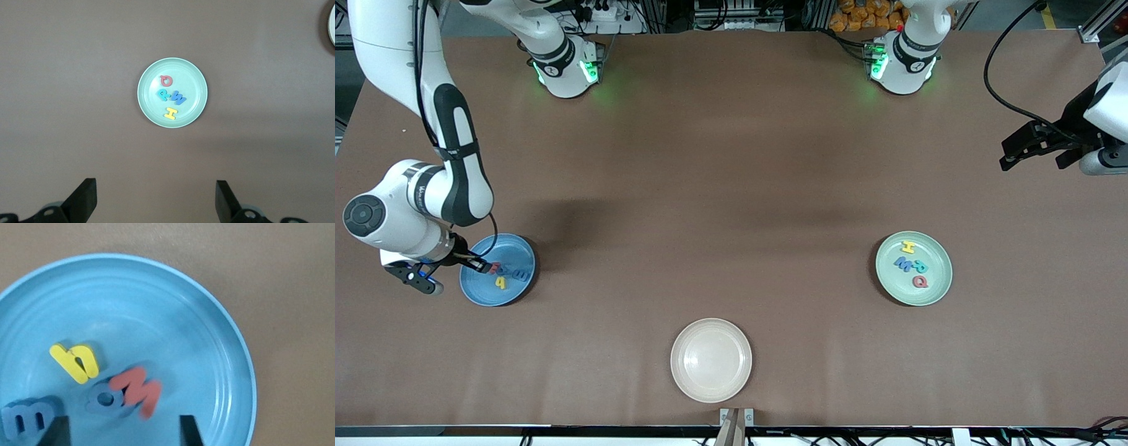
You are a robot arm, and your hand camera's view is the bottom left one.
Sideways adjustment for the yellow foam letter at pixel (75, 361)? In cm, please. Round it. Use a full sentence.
The off-center distance of the yellow foam letter at pixel (75, 361) from the gripper centerline is 4 centimetres to the left.
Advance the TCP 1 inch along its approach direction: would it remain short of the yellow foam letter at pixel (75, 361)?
yep
